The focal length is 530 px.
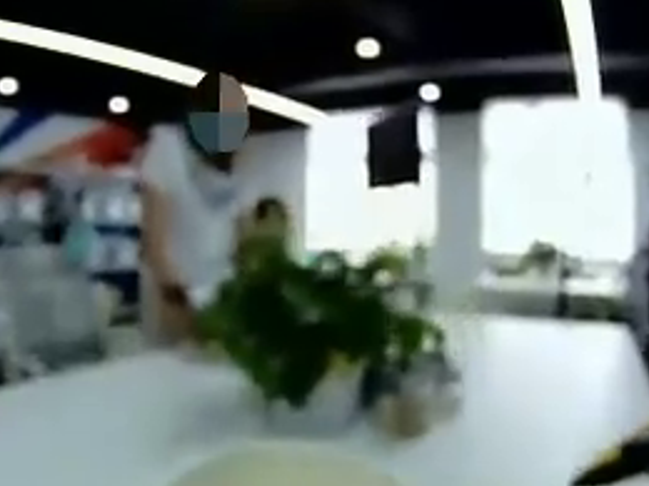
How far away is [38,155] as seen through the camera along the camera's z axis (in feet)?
16.701

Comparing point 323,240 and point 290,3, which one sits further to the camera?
point 323,240

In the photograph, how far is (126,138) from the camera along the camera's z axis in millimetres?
6109

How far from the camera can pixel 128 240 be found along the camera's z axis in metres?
5.665

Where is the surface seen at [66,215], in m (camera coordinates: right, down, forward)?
(-2.233, -0.270, 4.244)

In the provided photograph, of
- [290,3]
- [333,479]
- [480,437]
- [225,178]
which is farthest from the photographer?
[290,3]

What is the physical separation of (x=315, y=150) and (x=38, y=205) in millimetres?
3220

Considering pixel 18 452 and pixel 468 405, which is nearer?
pixel 18 452

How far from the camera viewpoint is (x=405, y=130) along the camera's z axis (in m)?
2.243

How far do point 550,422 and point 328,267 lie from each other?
0.468m

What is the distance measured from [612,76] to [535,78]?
2.813 feet

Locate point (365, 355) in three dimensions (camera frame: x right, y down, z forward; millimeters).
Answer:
(64, 170, 799)

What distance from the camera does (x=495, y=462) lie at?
67.6cm

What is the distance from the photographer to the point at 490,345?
1457mm

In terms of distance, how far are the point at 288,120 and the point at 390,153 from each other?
14.223 feet

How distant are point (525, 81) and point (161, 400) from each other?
5.358m

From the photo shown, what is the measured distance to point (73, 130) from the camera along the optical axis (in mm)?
5494

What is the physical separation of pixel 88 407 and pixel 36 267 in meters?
1.928

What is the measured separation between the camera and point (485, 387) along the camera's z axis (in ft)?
3.427

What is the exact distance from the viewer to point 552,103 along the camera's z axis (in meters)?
5.105

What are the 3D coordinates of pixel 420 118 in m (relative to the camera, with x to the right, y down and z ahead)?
(0.404, -0.520, 2.156)

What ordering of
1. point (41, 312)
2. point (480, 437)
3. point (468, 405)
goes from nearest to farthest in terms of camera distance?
point (480, 437), point (468, 405), point (41, 312)

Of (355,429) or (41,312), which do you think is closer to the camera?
(355,429)
